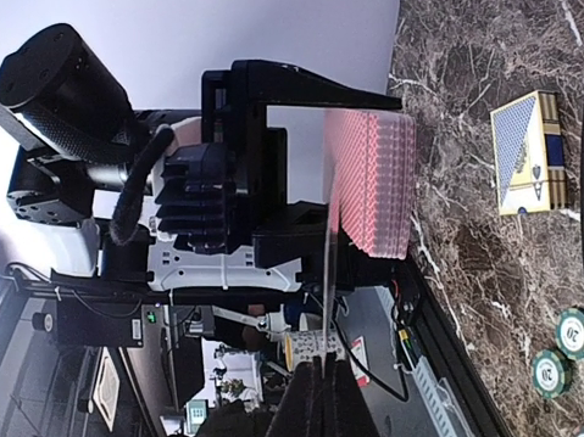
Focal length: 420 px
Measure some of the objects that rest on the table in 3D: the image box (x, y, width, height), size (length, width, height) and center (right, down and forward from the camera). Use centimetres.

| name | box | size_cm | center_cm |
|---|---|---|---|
| playing card box | [490, 91, 78, 124] | [8.8, 5.8, 2.1] | [18.6, -4.4, 28.6] |

